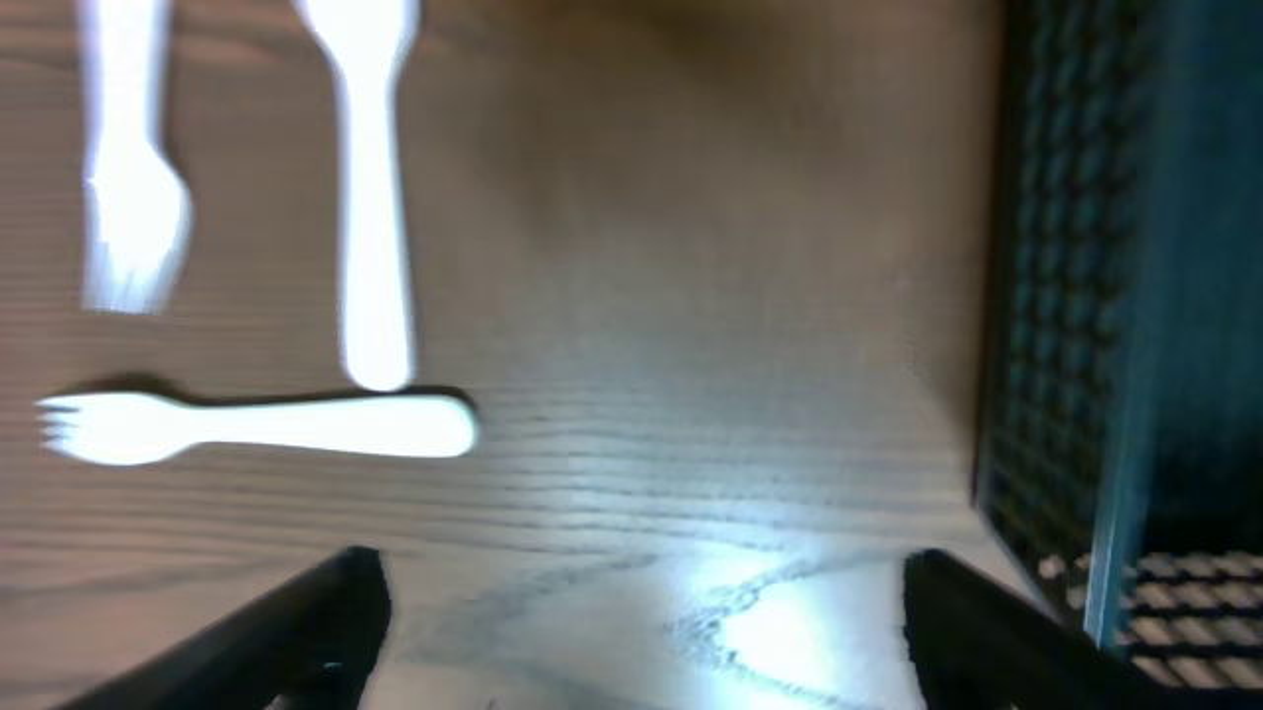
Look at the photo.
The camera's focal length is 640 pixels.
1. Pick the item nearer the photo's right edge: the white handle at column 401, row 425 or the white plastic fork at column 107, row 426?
the white handle
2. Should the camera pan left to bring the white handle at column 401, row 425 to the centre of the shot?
yes
